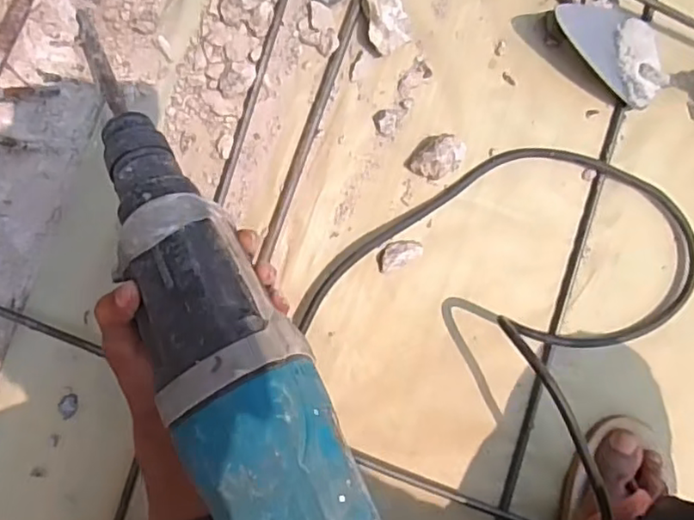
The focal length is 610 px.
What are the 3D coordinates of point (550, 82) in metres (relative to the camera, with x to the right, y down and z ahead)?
(0.169, -0.148, 0.509)

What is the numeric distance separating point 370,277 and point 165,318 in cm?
21.8

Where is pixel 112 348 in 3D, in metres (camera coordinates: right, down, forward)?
(-0.136, 0.051, 0.355)

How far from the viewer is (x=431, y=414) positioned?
1.690ft

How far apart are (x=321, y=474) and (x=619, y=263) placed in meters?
0.347

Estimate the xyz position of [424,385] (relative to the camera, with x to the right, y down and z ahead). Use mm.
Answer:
(63, 102, 514)

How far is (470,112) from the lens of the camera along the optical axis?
504 millimetres

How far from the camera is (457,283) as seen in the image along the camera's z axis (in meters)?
0.511

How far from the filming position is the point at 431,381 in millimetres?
514

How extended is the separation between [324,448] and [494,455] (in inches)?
10.72

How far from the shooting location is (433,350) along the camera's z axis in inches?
20.24

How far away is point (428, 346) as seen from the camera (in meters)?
0.514

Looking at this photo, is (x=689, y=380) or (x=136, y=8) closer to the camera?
(x=136, y=8)

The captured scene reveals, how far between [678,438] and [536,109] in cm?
29.4

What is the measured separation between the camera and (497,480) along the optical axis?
0.527m

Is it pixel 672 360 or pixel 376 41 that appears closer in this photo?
pixel 376 41

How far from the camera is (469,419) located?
517 mm

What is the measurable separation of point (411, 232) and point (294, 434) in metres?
0.251

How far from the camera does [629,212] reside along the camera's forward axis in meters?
0.518

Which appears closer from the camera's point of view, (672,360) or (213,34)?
(213,34)
